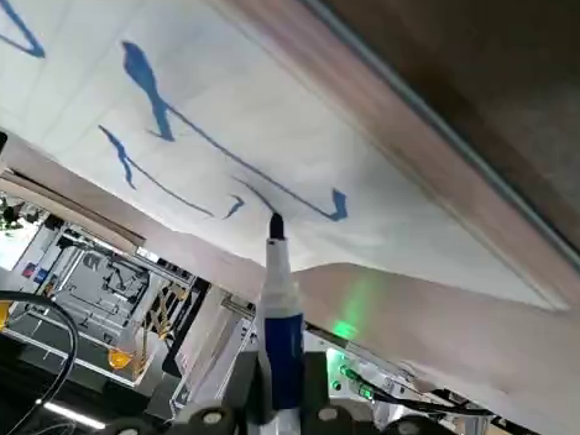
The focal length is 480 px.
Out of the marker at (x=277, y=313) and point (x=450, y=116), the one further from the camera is the marker at (x=277, y=313).
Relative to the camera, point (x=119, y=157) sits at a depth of 0.16 metres.
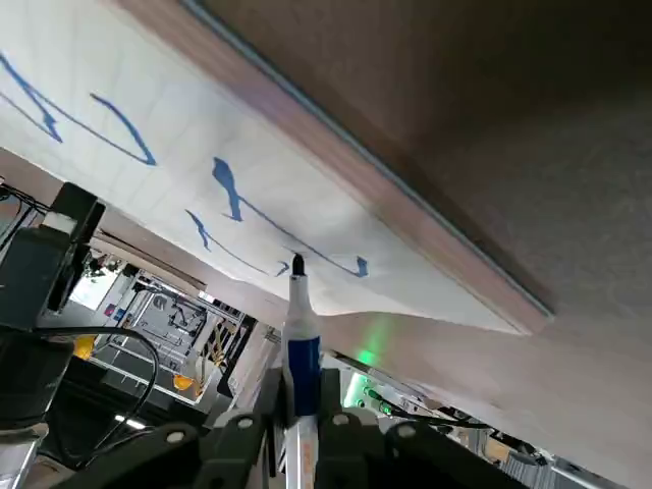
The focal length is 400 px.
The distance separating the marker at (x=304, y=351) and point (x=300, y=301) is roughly 0.02 metres.
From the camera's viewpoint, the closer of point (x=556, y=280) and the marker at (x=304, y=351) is point (x=556, y=280).
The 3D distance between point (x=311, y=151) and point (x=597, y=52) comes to 0.05 metres.
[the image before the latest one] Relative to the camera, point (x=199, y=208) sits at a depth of 0.18 metres.
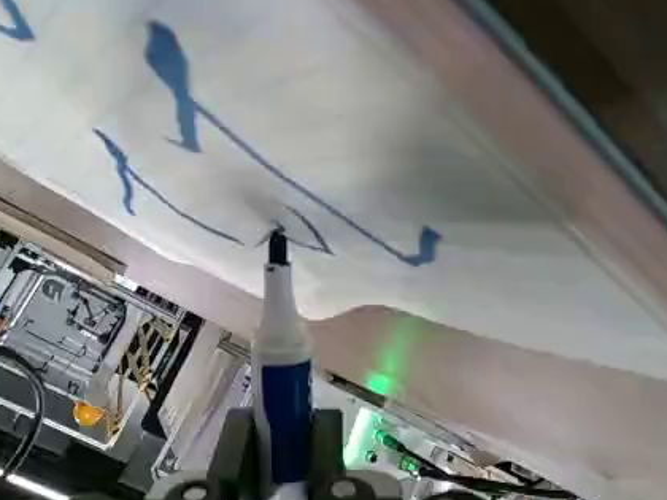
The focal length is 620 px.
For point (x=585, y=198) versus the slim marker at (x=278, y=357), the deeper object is the slim marker at (x=278, y=357).
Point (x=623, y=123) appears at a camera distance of 0.06 metres.
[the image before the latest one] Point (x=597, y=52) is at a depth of 0.04 metres.
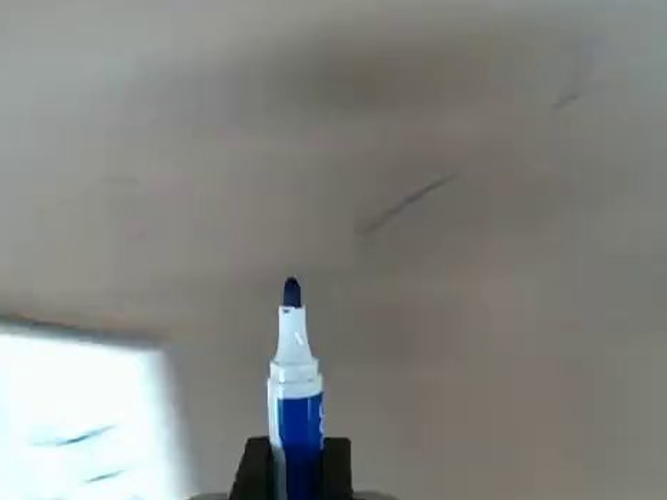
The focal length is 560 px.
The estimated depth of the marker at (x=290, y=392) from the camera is 0.14 metres.
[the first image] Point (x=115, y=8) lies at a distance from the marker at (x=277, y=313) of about 0.09 metres.
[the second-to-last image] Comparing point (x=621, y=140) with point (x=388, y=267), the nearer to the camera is point (x=621, y=140).
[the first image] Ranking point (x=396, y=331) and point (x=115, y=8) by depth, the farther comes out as point (x=396, y=331).
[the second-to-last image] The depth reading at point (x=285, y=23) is 0.06 metres.
